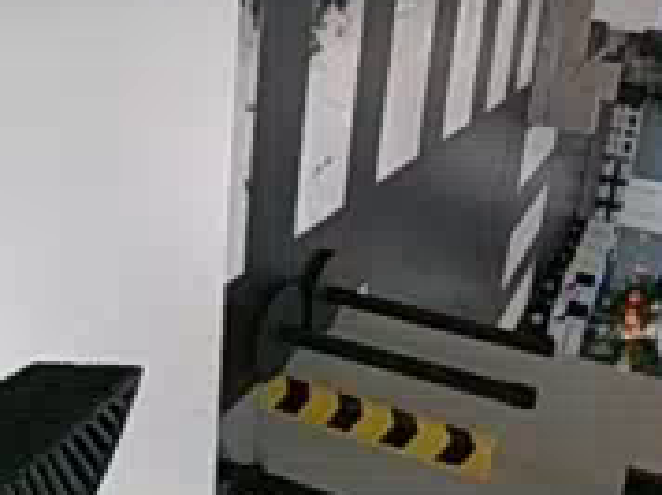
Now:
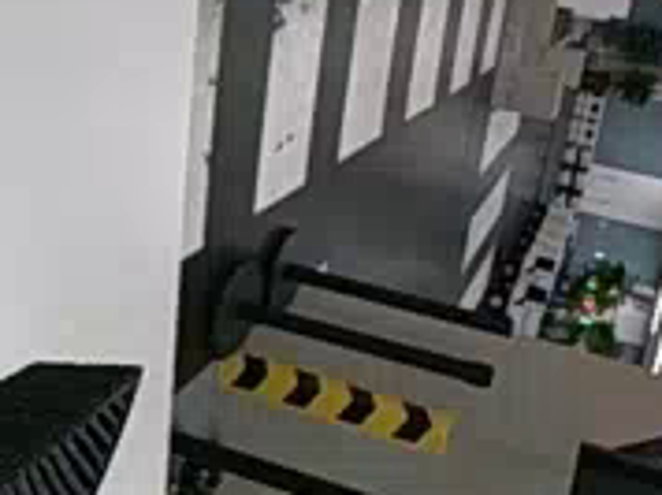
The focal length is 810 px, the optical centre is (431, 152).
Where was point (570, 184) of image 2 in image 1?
[610, 198]
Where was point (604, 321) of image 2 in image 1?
[647, 337]
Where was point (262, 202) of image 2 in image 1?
[302, 226]
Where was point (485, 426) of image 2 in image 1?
[528, 448]
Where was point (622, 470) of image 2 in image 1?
out of view
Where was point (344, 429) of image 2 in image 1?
[386, 453]
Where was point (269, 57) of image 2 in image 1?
[306, 81]
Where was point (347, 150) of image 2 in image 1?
[385, 171]
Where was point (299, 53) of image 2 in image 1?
[335, 76]
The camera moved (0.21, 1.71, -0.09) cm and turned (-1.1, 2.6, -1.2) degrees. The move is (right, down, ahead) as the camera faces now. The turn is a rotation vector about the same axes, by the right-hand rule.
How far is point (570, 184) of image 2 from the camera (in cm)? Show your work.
In image 1: (610, 198)
Lens distortion: small
With the camera's turn undone = (610, 198) rotated by (1.1, -2.6, 1.2) degrees = (571, 185)
Parallax in x = 571 − 570 = 1 px, too small to triangulate
Depth ≈ 1563.4 cm
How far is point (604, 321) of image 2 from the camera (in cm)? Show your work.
In image 1: (647, 337)
Lens distortion: small
With the camera's turn undone = (647, 337) rotated by (1.1, -2.6, 1.2) degrees = (604, 323)
Parallax in y = 323 − 321 = 2 px, too small to triangulate
Depth ≈ 1097.7 cm
